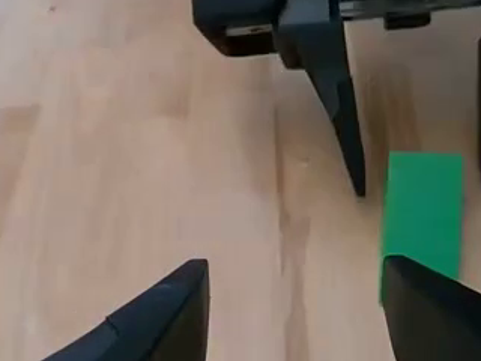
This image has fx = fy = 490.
Question: Looking down the gripper's axis, how far ahead of the tips is the block at (423, 208)?
Answer: 91 millimeters

Question: In which lateral direction, left or right, does the block at (423, 208) sit relative to the gripper?
Answer: right

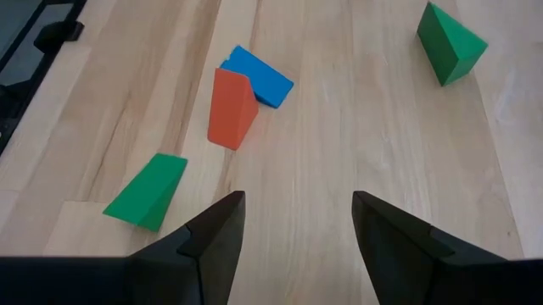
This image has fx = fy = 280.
Question: Looking down the gripper's axis, how far ahead of the tips is the green wedge at (147, 191)?
Answer: 83 millimeters

Question: In which lateral direction, left or right, does the green wedge at (147, 191) sit relative to the gripper?
Answer: left

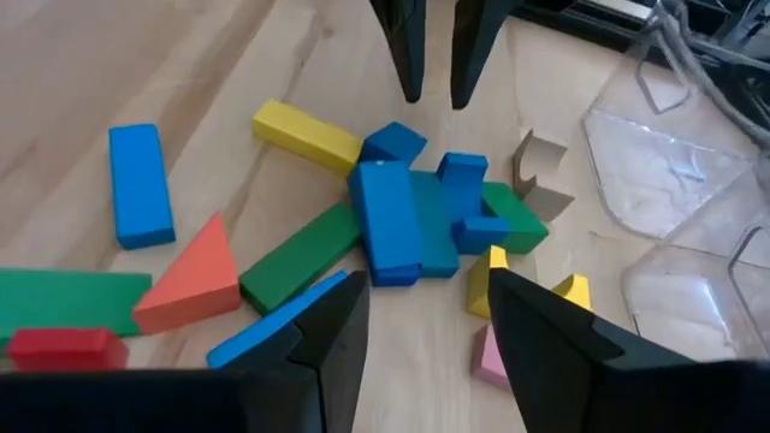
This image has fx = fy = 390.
Question: Looking down the gripper's axis, how far ahead of the tips is the blue block at (386, 223)?
Answer: 106 millimeters

Question: In which lateral direction, left or right, does the orange wedge at (193, 277) sit relative to the gripper?
Answer: left

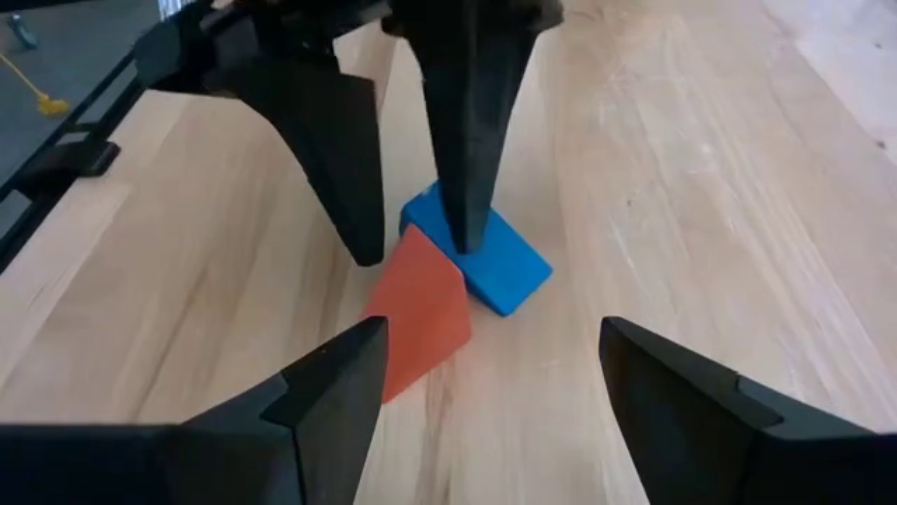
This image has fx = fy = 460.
Question: Looking down the gripper's axis, how far ahead of the tips is the orange-red wedge at (419, 309)?
Answer: 36 millimeters

Question: In which lateral direction, left or right, does the orange-red wedge at (419, 309) sit relative to the gripper?
Answer: left

